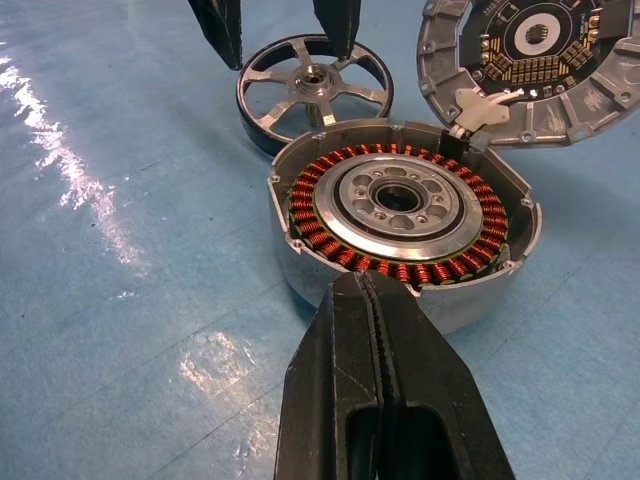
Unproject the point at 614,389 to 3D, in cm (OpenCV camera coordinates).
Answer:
(9.8, 4.9, 12.9)

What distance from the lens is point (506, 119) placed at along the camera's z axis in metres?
0.160

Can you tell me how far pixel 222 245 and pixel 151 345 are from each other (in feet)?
0.168

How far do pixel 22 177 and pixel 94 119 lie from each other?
2.37 inches

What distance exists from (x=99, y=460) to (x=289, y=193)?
107 millimetres

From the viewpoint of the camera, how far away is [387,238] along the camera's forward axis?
0.136 meters

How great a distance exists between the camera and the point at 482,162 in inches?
6.55

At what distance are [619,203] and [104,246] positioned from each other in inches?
9.51

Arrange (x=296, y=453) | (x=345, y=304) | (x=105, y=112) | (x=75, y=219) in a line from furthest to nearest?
(x=105, y=112), (x=75, y=219), (x=345, y=304), (x=296, y=453)

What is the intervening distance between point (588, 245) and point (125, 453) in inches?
7.66

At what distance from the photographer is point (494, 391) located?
5.08 inches

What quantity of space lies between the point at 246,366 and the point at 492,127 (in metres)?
0.136

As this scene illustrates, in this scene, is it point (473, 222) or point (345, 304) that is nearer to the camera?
point (345, 304)

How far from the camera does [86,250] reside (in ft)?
0.549

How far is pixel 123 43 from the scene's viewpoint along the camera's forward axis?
1.066 ft

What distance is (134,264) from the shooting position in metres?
0.163

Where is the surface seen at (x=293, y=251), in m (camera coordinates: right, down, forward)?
(-0.007, 0.003, 0.128)

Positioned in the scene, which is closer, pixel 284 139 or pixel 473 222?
pixel 473 222

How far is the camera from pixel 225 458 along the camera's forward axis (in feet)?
0.374

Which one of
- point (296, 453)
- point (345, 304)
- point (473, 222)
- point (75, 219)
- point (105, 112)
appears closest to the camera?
point (296, 453)

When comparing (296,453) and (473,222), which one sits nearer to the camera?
(296,453)

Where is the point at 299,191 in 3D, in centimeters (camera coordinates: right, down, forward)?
(-0.6, -1.9, 15.4)

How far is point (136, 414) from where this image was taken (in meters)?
0.122
